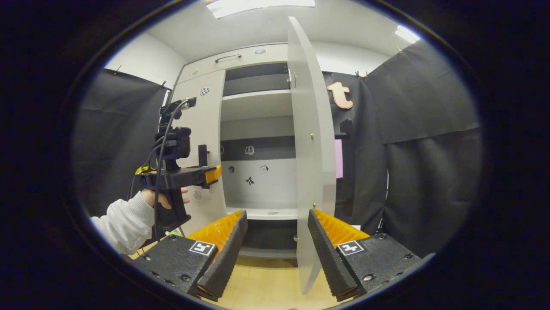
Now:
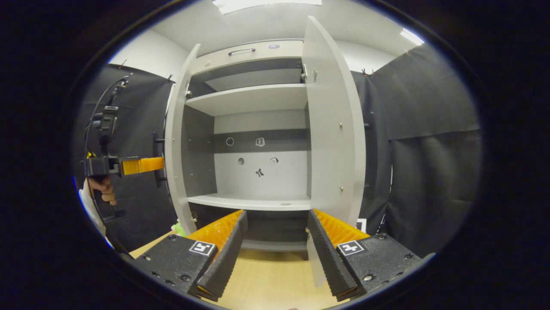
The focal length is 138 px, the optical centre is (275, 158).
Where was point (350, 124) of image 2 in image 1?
[319, 136]
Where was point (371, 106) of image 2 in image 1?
[365, 110]
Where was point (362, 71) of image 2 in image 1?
[356, 74]
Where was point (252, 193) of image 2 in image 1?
[242, 201]
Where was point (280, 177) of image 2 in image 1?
[270, 185]
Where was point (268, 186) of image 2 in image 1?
[258, 194]
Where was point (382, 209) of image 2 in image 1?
[378, 213]
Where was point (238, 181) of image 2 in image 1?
[229, 189]
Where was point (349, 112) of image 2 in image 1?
[318, 122]
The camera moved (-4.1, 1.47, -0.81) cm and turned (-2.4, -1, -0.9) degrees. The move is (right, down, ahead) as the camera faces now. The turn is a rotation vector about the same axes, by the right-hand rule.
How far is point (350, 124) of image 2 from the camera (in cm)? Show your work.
In image 1: (319, 136)
Lens distortion: too large to triangulate
Depth ≈ 14.3 cm
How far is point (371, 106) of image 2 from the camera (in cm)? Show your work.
In image 1: (365, 110)
Lens distortion: too large to triangulate
Depth ≈ 84.9 cm
